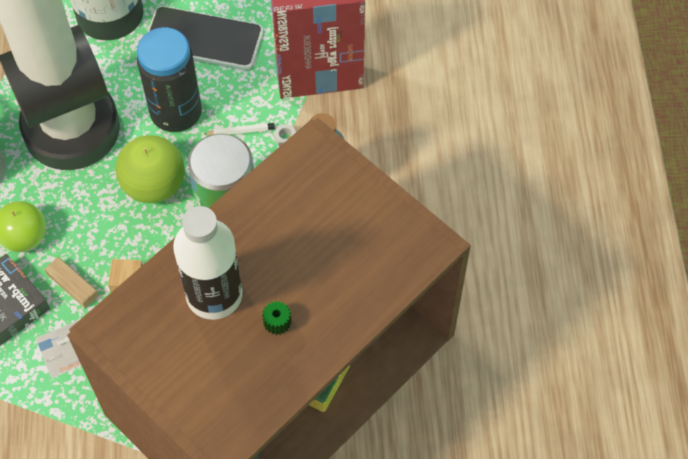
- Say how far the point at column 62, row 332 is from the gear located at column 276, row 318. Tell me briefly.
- Approximately 0.37 m.
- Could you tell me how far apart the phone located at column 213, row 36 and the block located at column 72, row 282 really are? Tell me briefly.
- Straight line: 0.38 m.
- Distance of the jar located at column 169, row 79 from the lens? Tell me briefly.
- That's 1.56 m.
